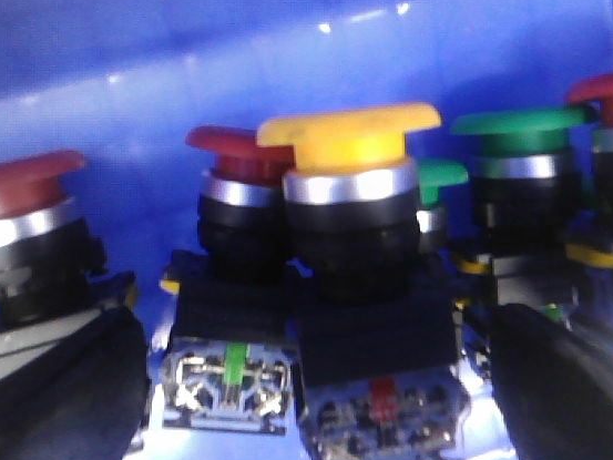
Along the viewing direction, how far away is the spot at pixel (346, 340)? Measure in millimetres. Estimated at 117mm.
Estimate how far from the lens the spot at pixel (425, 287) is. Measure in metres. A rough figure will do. Maybe 0.12m.
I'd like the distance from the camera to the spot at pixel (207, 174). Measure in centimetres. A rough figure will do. Roughly 14cm.
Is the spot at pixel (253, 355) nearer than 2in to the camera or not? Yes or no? no
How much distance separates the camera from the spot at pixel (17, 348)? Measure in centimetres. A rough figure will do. The depth is 12cm.
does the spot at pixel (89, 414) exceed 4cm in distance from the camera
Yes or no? yes
